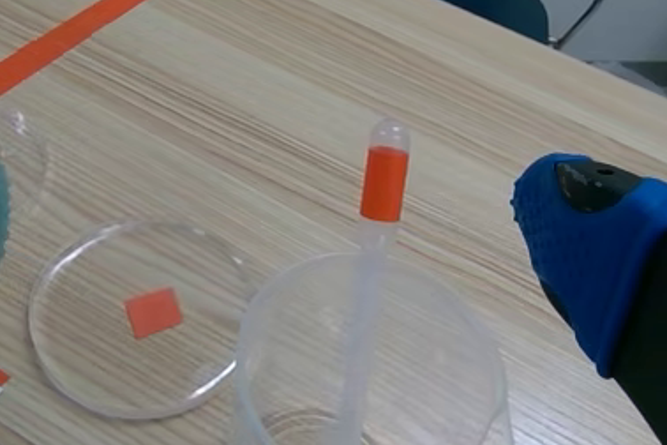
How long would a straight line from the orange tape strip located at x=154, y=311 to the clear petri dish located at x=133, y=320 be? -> 0.009 m
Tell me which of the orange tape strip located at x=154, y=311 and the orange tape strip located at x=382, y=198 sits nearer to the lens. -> the orange tape strip located at x=382, y=198
